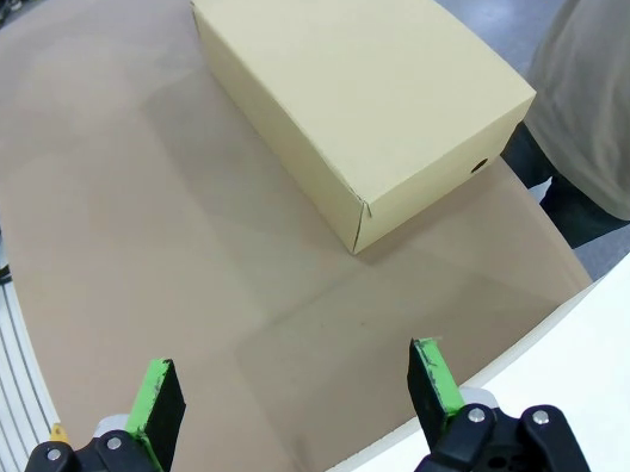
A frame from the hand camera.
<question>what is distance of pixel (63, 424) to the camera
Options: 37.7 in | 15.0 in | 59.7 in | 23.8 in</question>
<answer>15.0 in</answer>
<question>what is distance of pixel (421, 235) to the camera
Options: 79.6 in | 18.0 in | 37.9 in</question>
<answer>18.0 in</answer>
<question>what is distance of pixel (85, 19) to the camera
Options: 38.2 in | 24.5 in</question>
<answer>24.5 in</answer>
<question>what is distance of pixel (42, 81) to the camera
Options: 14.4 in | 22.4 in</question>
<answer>22.4 in</answer>
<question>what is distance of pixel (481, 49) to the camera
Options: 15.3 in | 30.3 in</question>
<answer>15.3 in</answer>
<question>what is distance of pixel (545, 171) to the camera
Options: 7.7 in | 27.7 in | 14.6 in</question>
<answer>27.7 in</answer>
